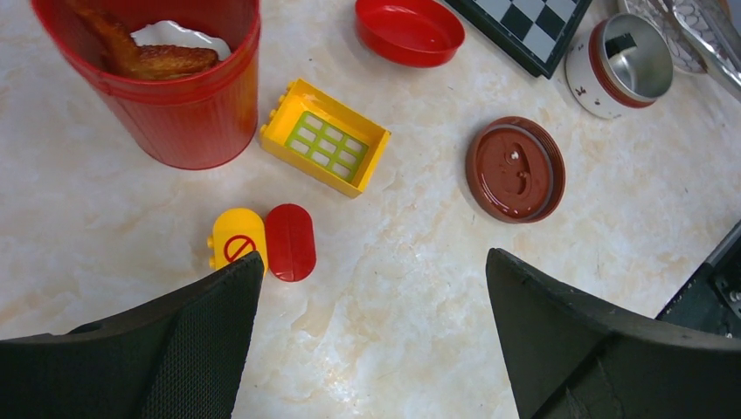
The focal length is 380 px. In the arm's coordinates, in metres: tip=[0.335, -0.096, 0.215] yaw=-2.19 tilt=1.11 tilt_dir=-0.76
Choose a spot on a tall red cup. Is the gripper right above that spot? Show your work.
Tall red cup: at (189, 115)
Spot straight below the gripper: (317, 279)
Error right in the image: about -0.091 m
Error up in the image: about 0.086 m
Image right, in the arm's axes = (cos(yaw), sin(yaw)) = (cos(-2.19), sin(-2.19)) = (-0.580, -0.814)
Image up, in the arm's axes = (-sin(yaw), cos(yaw)) = (0.814, -0.580)
Move = error right * image right + error up * image up = -0.091 * (-0.580, -0.814) + 0.086 * (0.814, -0.580) = (0.123, 0.024) m
New position = tip + move = (0.335, -0.096) + (0.123, 0.024) = (0.458, -0.072) m
Length of the move = sqrt(0.123^2 + 0.024^2) = 0.125 m
Lined up (within 0.02 m)? 0.125 >= 0.02, so no
